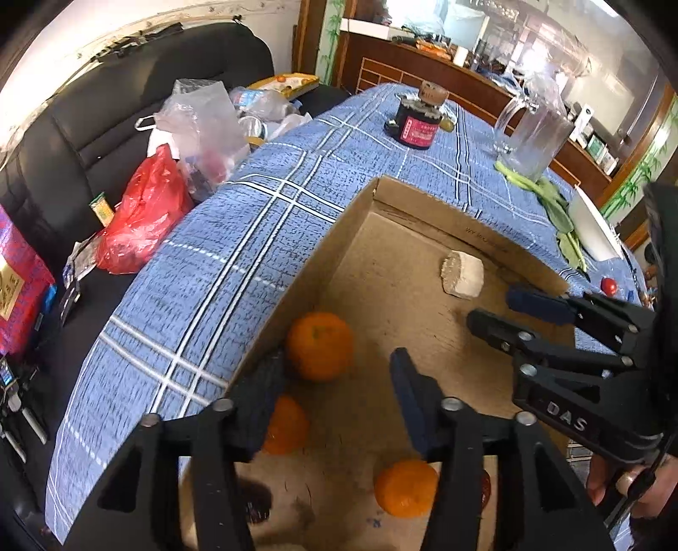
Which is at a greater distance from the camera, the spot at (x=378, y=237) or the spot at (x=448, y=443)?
the spot at (x=378, y=237)
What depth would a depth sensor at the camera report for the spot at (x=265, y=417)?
81 mm
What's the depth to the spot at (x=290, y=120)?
692 mm
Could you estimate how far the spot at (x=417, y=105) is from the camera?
254 mm
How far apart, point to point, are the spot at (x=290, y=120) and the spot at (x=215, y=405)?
843 mm
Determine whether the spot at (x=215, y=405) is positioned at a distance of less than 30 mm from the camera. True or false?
false
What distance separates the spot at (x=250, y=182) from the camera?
192 mm
